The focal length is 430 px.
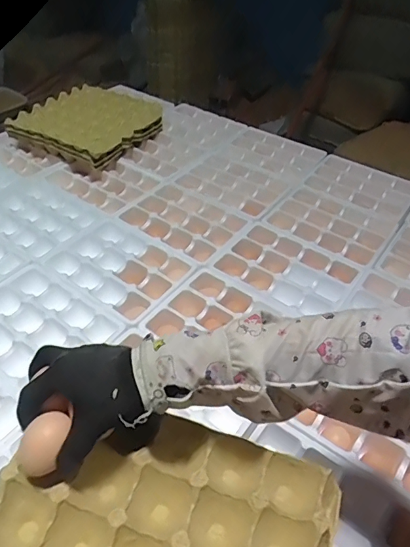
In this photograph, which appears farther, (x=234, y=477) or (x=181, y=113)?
(x=181, y=113)

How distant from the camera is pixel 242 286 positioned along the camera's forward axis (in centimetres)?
77.6

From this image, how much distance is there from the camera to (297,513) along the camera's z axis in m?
0.387

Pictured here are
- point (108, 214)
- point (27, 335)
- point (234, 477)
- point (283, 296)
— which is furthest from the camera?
point (108, 214)

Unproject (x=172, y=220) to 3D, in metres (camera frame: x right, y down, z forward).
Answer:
(-0.070, -0.113, 0.922)

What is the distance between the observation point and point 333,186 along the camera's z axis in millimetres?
1046

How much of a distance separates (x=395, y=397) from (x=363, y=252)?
596 mm

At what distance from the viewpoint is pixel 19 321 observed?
70.4 centimetres

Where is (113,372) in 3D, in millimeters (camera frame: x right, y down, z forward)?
(-70, 76, 329)

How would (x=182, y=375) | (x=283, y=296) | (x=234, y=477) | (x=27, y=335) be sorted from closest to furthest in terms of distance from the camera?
(x=182, y=375)
(x=234, y=477)
(x=27, y=335)
(x=283, y=296)

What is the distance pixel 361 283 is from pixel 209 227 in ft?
1.064

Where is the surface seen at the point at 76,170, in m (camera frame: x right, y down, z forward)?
(-0.325, -0.260, 1.080)

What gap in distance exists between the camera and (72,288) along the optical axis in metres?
0.761

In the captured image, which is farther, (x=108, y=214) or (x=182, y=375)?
(x=108, y=214)

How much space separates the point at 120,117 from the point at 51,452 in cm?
95.9

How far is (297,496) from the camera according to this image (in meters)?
0.389

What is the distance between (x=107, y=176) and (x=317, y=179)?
0.514 m

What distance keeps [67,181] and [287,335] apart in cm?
84.6

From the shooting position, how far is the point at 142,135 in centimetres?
116.3

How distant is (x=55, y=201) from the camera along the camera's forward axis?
966 mm

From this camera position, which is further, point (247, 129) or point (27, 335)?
point (247, 129)

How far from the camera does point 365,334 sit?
1.018ft

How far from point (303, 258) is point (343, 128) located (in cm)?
199.5
